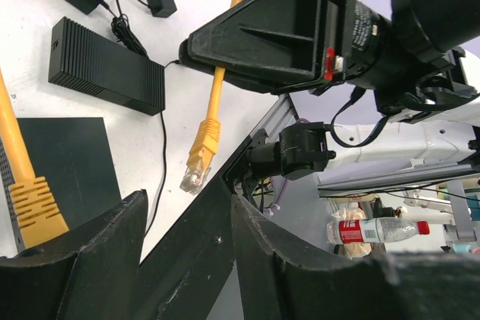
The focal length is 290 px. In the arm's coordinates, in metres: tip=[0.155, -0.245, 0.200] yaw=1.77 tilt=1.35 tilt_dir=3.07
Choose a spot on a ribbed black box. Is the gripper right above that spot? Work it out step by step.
Ribbed black box: at (95, 67)
Going straight down, the gripper lands at: (38, 227)
Offset right in the picture: about 0.015 m
Offset up in the picture: about 0.171 m
Picture right, in the arm's axes = (cos(yaw), sin(yaw)) = (cos(1.77), sin(1.77)) = (-0.198, 0.980)
Picture up, in the arm's axes = (-sin(yaw), cos(yaw)) = (-0.980, -0.198)
Move = offset right * picture right + offset up * picture up = 0.015 * (-0.198, 0.980) + 0.171 * (-0.980, -0.198) = (-0.171, -0.019) m
New position = tip + move = (0.155, -0.245) + (-0.171, -0.019) = (-0.016, -0.264) m
Distance to move = sqrt((-0.171)^2 + (-0.019)^2) = 0.172 m
Lined up (within 0.02 m)? 0.172 >= 0.02, so no
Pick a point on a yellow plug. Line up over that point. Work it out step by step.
Yellow plug: at (41, 222)
Going straight down, the gripper lands at: (38, 227)
Offset right in the picture: about -0.063 m
Offset up in the picture: about -0.018 m
Picture right, in the arm's axes = (cos(yaw), sin(yaw)) = (cos(1.77), sin(1.77)) = (-0.198, 0.980)
Picture up, in the arm's axes = (-sin(yaw), cos(yaw)) = (-0.980, -0.198)
Move = offset right * picture right + offset up * picture up = -0.063 * (-0.198, 0.980) + (-0.018) * (-0.980, -0.198) = (0.030, -0.058) m
New position = tip + move = (0.155, -0.245) + (0.030, -0.058) = (0.185, -0.303) m
Distance to move = sqrt(0.030^2 + (-0.058)^2) = 0.065 m
Lined up before moving (within 0.02 m)? 0.065 >= 0.02, so no
